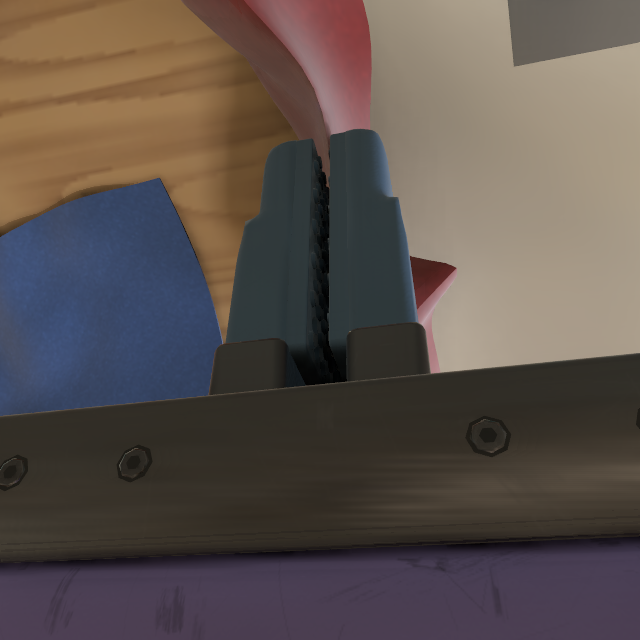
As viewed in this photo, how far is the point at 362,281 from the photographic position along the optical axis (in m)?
0.087

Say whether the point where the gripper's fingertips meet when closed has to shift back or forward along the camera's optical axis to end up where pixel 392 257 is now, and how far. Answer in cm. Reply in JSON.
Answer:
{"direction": "back", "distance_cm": 4.0}

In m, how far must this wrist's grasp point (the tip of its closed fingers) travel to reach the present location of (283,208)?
0.030

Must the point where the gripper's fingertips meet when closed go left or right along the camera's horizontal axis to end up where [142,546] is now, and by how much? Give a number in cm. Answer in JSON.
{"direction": "left", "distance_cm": 2.5}

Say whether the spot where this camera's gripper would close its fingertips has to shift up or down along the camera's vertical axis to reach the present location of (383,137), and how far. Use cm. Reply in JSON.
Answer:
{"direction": "up", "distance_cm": 4.5}

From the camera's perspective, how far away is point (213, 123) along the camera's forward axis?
298 millimetres

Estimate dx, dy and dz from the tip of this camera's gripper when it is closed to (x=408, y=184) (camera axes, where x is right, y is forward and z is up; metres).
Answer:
(0.031, 0.091, 0.027)

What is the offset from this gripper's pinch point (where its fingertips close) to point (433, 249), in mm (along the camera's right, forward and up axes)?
(41, 94, 1)

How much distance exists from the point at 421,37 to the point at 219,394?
18.7 cm

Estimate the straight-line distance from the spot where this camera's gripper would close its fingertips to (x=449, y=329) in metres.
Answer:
0.114

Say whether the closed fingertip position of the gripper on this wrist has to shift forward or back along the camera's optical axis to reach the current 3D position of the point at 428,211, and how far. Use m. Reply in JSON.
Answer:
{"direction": "forward", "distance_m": 0.092}

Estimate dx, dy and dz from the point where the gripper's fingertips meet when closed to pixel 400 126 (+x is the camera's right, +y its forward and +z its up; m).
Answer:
(0.027, 0.088, 0.048)

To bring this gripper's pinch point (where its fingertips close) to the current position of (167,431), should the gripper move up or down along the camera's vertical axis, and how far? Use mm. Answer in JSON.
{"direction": "down", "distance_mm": 42}

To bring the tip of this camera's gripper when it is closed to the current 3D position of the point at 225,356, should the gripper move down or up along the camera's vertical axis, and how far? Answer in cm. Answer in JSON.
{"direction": "down", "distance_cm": 3.3}

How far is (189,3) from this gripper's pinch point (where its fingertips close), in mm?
62

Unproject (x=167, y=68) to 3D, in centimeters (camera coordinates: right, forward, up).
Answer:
(-8.2, 29.7, 13.5)

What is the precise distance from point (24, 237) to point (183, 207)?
0.097m

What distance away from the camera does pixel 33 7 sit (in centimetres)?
30.3

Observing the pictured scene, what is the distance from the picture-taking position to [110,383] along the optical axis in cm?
33.1

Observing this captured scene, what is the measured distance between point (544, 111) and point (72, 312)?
26.9 cm
